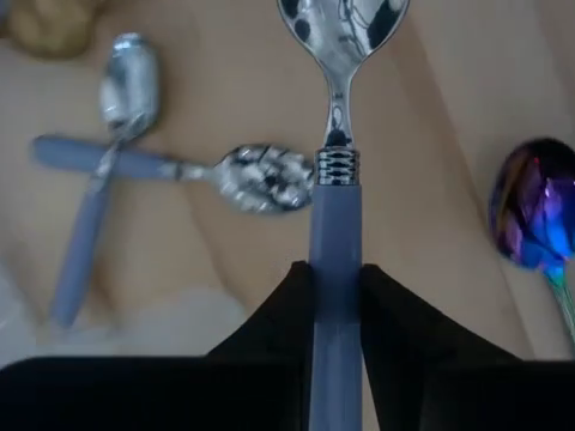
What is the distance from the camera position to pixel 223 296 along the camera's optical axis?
0.212 m

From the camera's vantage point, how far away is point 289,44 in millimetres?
182

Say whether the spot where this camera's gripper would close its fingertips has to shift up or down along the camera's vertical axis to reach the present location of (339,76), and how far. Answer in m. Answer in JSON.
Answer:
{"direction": "up", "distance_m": 0.055}

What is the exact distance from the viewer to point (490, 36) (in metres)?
0.161

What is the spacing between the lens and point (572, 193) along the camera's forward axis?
138 mm

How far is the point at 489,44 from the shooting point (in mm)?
161

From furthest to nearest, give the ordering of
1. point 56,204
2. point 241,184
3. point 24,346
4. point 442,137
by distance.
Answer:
point 24,346
point 56,204
point 241,184
point 442,137

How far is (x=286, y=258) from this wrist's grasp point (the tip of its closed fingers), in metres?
0.092

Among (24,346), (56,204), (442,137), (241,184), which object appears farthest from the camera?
(24,346)

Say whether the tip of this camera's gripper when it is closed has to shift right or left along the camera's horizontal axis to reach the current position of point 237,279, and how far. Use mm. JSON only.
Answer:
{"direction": "left", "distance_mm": 42}

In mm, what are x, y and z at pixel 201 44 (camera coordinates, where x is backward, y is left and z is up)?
(-192, 42, 83)

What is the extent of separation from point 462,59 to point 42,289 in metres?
0.263

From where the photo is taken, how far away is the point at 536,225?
14.7 cm

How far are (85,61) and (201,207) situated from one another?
0.322 ft

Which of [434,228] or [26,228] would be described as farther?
[26,228]

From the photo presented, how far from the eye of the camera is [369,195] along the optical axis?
184mm

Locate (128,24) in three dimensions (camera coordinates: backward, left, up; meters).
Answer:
(-0.199, 0.080, 0.096)

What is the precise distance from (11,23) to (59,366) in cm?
22.9

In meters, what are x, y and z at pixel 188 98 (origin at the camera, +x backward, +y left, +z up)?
(-0.198, 0.050, 0.059)

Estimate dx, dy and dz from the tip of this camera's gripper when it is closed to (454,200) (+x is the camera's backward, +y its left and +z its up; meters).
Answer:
(-0.066, -0.062, 0.027)

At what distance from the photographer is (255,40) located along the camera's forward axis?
185mm

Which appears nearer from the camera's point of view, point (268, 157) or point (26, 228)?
point (268, 157)

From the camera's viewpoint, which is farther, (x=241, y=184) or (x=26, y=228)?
(x=26, y=228)

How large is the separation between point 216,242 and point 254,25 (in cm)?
10.9

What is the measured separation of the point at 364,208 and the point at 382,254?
24mm

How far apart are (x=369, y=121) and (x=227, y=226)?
0.089 metres

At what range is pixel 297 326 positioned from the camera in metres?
0.069
